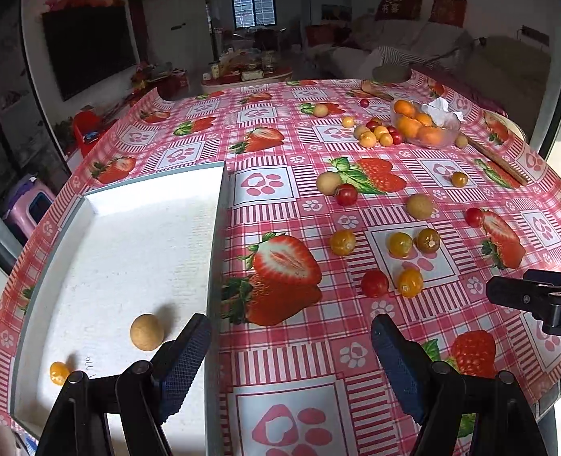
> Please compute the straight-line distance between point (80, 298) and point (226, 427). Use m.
0.19 m
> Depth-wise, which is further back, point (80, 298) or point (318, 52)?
Point (318, 52)
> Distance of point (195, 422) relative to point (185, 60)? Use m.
4.87 m
